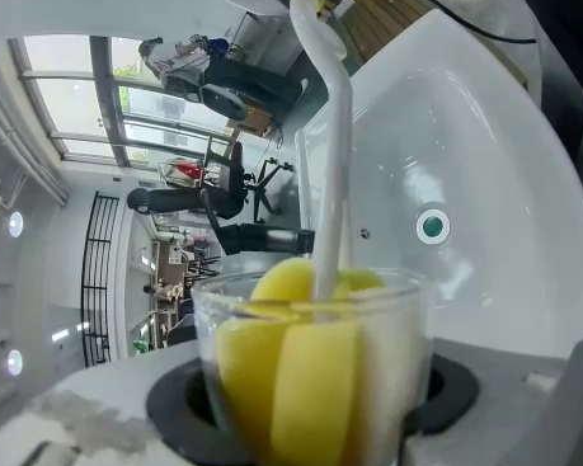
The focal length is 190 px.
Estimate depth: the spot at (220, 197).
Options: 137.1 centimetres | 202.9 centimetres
137.1 centimetres
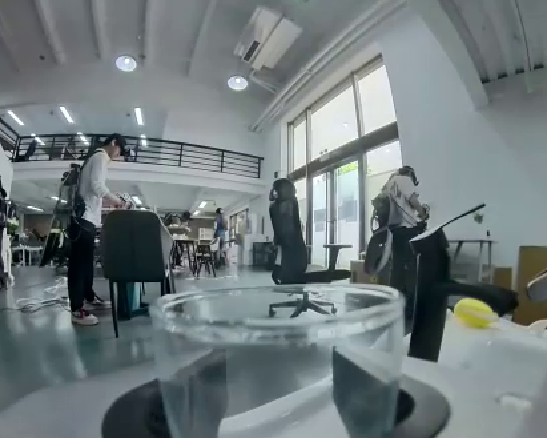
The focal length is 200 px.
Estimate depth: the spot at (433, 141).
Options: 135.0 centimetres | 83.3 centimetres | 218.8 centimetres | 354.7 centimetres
218.8 centimetres
